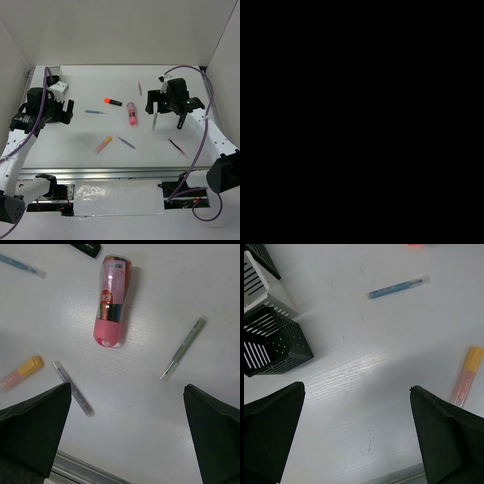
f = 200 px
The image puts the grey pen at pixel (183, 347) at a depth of 29.8 centimetres.
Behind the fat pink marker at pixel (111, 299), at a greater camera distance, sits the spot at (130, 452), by 5.9 centimetres.
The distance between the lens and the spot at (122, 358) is 33.5 centimetres.
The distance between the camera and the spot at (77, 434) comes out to 37.6 centimetres.
